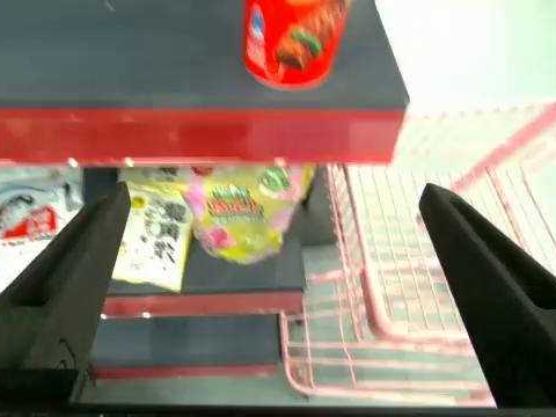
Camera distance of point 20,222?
58.2cm
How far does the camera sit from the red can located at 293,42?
23.1cm
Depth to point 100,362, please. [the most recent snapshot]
90.9cm
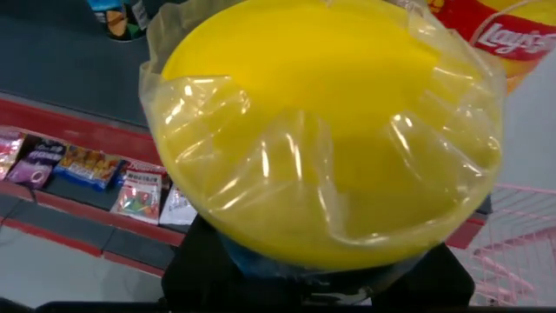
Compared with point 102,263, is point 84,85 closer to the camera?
yes
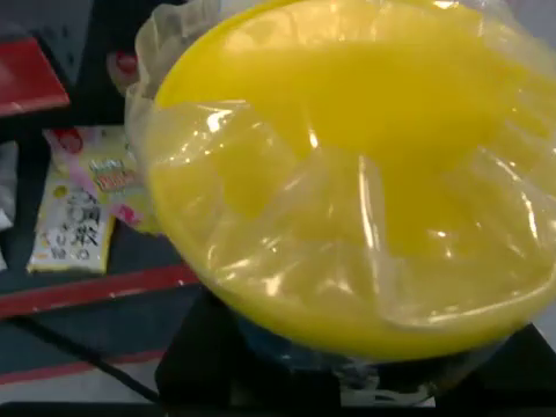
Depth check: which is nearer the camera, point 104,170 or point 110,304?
point 104,170
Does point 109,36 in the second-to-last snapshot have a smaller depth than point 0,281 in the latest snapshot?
yes
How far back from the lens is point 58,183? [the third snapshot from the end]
61.7cm
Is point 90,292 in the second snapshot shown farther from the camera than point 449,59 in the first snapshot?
no
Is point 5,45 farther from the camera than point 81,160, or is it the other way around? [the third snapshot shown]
point 81,160
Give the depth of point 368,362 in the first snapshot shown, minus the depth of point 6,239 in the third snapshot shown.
39.4cm
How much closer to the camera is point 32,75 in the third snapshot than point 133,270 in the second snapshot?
80.3cm
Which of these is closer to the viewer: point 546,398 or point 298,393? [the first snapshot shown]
point 546,398
